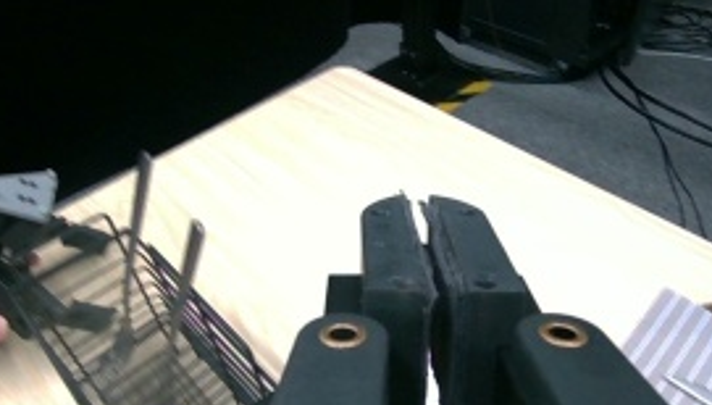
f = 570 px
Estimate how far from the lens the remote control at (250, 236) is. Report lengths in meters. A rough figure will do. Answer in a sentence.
The camera can't see the remote control from here.
distance camera the basket at (137, 324)
Report lengths in meters. A rough figure will do. Answer in a sentence.
Its depth is about 0.5 m.
